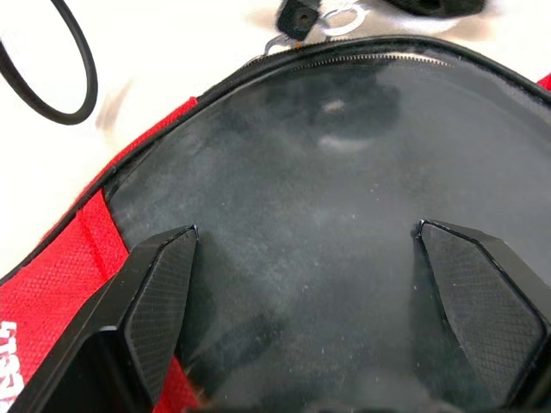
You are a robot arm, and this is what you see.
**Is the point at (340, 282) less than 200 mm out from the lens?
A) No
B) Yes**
B

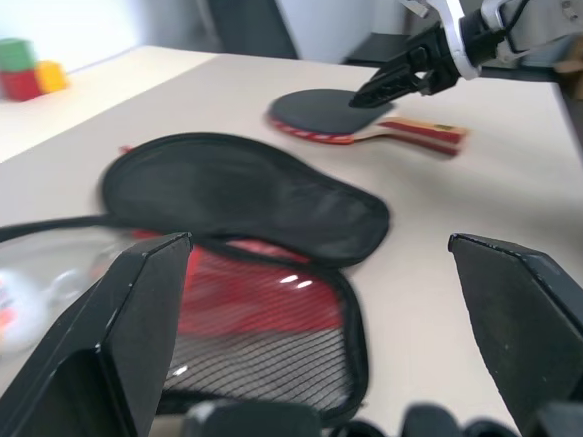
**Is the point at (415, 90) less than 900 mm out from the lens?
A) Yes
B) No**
A

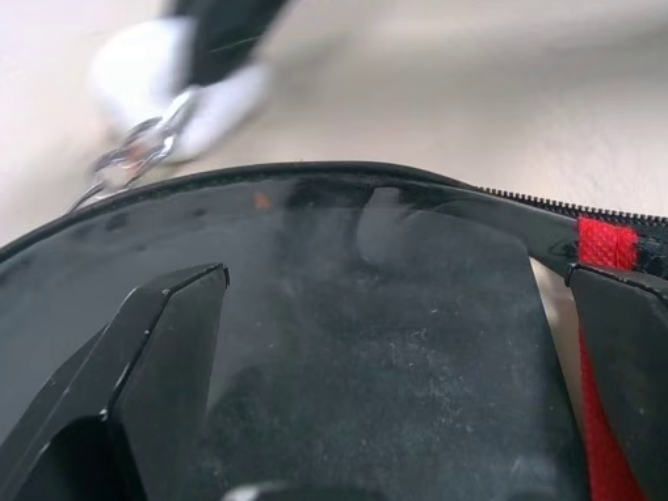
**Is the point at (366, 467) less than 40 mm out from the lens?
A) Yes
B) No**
B

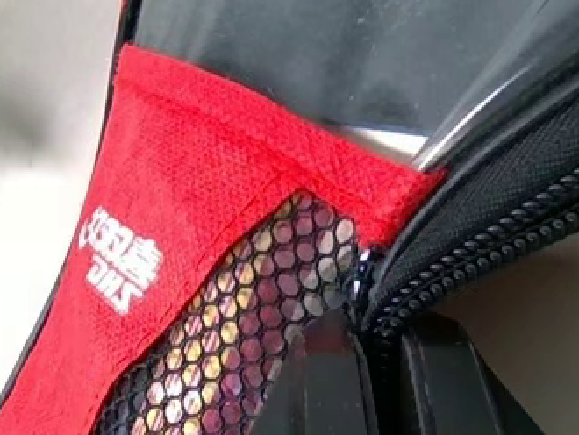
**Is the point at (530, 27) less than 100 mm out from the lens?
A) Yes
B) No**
A

